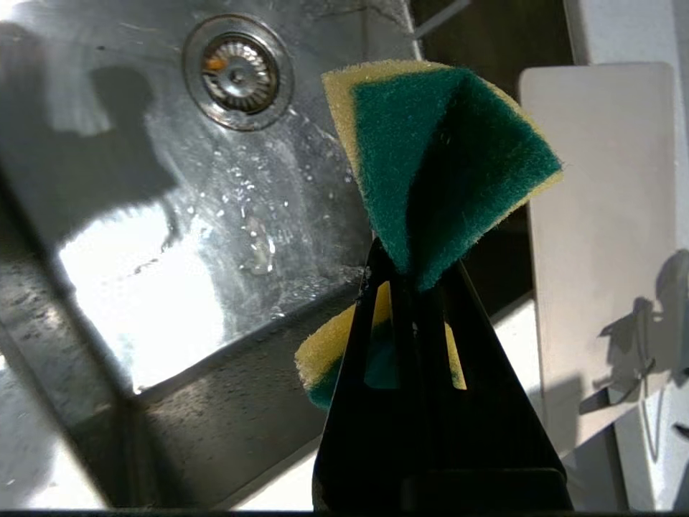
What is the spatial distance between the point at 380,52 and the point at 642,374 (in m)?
0.50

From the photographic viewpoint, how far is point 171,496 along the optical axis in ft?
1.10

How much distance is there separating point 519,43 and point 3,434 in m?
0.54

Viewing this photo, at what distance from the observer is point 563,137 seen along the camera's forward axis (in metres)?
0.42

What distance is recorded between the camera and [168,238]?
475mm

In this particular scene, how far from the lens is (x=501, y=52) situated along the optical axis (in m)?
0.51

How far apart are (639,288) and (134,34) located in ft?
1.91

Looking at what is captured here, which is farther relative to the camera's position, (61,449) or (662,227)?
(662,227)

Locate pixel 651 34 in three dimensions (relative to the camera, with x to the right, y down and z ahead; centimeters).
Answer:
(32.3, -23.6, 47.4)

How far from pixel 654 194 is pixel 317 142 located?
380 mm

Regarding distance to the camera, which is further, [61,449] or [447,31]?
[447,31]

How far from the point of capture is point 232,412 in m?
0.41

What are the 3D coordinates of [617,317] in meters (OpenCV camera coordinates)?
(0.296, 0.063, 0.490)

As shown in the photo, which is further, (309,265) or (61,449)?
(309,265)

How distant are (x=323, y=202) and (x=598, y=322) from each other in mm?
328

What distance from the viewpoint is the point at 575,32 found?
0.43 metres

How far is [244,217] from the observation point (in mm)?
509

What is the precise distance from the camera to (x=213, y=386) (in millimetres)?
458

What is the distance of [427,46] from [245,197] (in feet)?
0.99

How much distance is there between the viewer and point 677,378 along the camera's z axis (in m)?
0.57

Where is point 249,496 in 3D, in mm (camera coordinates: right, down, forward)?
(-60, 151, 298)
